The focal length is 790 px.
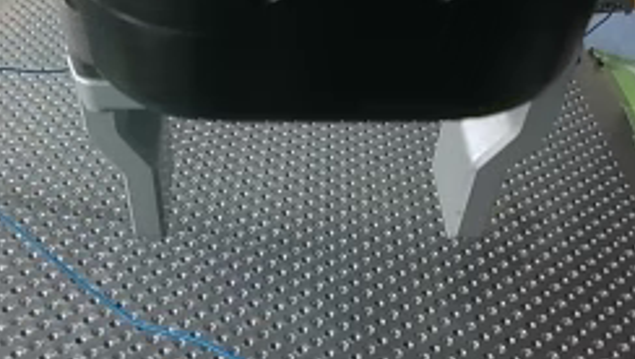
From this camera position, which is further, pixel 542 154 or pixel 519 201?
pixel 542 154

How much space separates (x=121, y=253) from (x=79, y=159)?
0.454 feet

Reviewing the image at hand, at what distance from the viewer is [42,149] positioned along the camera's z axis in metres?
0.733

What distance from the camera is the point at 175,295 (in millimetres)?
607

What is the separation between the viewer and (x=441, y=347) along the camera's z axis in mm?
610

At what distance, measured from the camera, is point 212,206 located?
2.304 feet

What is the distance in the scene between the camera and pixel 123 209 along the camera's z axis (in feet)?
2.229

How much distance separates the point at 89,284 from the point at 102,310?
2.8 centimetres

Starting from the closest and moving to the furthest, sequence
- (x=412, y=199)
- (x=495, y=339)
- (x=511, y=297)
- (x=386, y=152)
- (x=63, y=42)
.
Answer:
(x=495, y=339) → (x=511, y=297) → (x=412, y=199) → (x=386, y=152) → (x=63, y=42)

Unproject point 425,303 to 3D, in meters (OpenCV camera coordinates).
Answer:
(0.086, 0.099, 0.646)

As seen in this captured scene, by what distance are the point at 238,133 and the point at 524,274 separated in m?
0.308

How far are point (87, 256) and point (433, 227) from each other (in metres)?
0.309

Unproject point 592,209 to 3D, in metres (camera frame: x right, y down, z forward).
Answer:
(0.264, 0.029, 0.793)

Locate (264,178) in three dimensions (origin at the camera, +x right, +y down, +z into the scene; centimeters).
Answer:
(-5.1, -0.1, 74.9)

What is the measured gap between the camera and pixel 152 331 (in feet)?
1.874

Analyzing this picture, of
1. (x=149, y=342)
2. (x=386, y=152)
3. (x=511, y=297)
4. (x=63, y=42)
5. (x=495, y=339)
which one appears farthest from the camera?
(x=63, y=42)

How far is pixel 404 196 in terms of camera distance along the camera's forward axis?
761 millimetres

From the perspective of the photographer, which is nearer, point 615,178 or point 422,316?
point 422,316

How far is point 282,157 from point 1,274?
11.76 inches

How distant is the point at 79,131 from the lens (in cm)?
76.6

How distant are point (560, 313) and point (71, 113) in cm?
49.7

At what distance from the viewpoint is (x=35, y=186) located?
0.688 meters

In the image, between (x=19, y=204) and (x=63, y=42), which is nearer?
(x=19, y=204)
